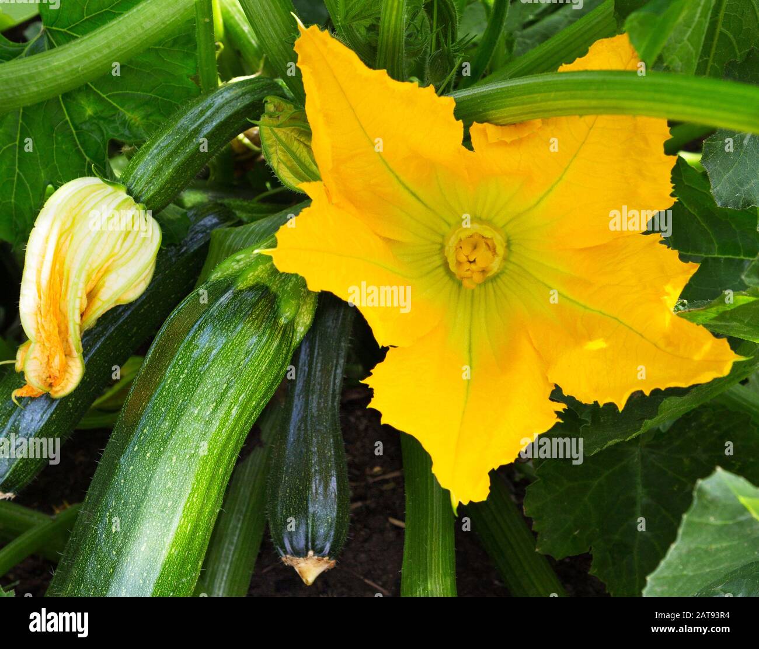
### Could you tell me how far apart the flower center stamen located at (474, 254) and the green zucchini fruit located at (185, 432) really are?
They're about 13.1 centimeters apart.

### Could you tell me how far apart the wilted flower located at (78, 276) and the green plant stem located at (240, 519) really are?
They're about 16.7 centimeters apart.

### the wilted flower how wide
It's about 4.4 centimeters across.

